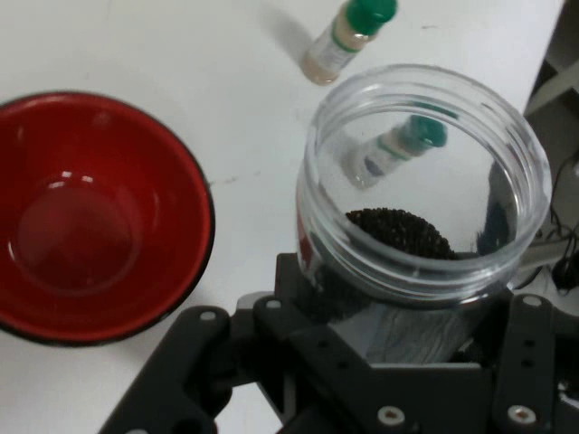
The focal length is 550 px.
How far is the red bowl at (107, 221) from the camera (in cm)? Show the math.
Real size: about 14.9 cm
Opposite edges: (107, 98), (107, 340)
Size in pixels = 340 - 98 = 242 px
Depth = focal length * real size / size in pixels = 550 * 14.9 / 242 = 33.9 cm
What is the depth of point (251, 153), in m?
0.445
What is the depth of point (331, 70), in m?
0.474
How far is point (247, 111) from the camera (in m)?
0.456
